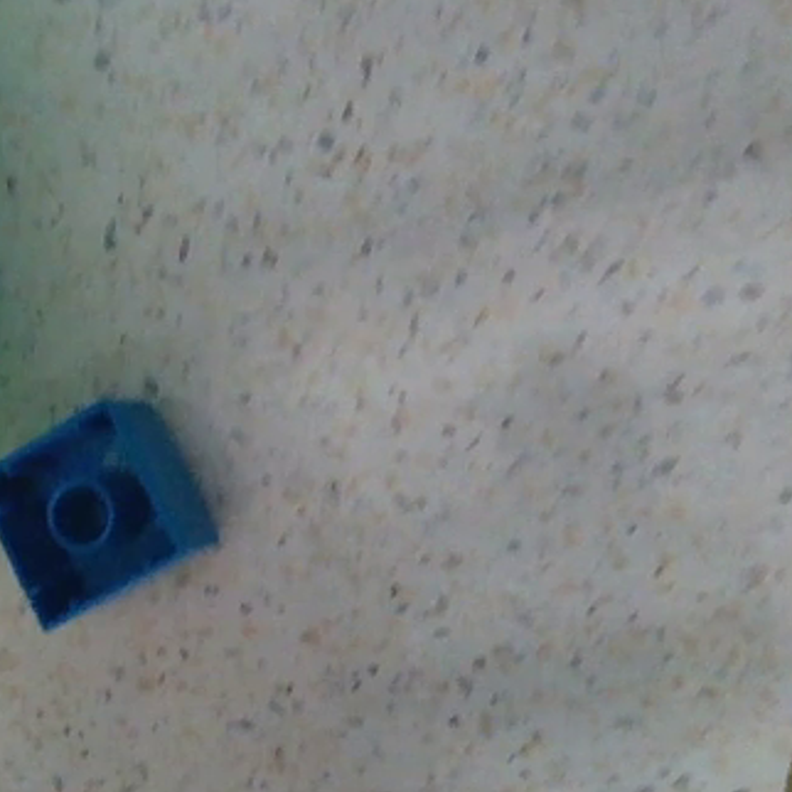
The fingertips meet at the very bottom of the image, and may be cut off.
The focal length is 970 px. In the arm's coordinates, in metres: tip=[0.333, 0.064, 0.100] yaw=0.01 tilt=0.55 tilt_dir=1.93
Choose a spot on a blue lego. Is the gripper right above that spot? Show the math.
Blue lego: pixel (94, 510)
Spot straight below the gripper: (457, 624)
Error right in the picture ~ -0.065 m
Error up in the picture ~ 0.023 m
Picture right, in the arm's axes = (cos(yaw), sin(yaw)) = (cos(0.01), sin(0.01)) = (1.000, 0.010)
Picture up, in the arm's axes = (-sin(yaw), cos(yaw)) = (-0.010, 1.000)
Move = error right * picture right + error up * picture up = -0.065 * (1.000, 0.010) + 0.023 * (-0.010, 1.000) = (-0.065, 0.022) m
New position = tip + move = (0.333, 0.064) + (-0.065, 0.022) = (0.268, 0.086) m
Distance to move = sqrt((-0.065)**2 + 0.022**2) = 0.069 m
Lined up (within 0.02 m)? 0.069 >= 0.02, so no
